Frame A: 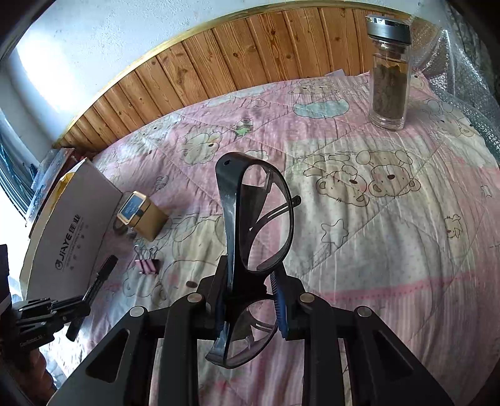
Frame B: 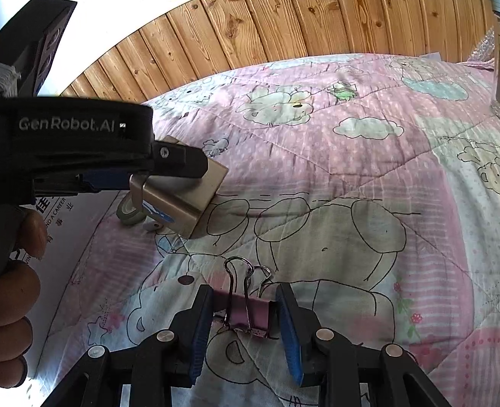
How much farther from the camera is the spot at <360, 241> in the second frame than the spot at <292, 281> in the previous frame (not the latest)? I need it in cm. 3.8 centimetres
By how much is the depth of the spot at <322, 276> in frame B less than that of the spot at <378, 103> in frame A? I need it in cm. 8.0 centimetres
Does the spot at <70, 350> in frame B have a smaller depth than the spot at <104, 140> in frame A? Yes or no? Yes
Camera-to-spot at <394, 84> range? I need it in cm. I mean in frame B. 25.4 centimetres
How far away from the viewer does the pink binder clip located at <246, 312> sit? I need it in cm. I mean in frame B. 10.8 centimetres
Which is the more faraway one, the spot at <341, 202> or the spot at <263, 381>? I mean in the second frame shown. The spot at <341, 202>
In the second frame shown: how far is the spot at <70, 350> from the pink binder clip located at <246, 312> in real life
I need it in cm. 16.8 centimetres
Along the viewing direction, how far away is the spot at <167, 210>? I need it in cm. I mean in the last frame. 14.1 centimetres
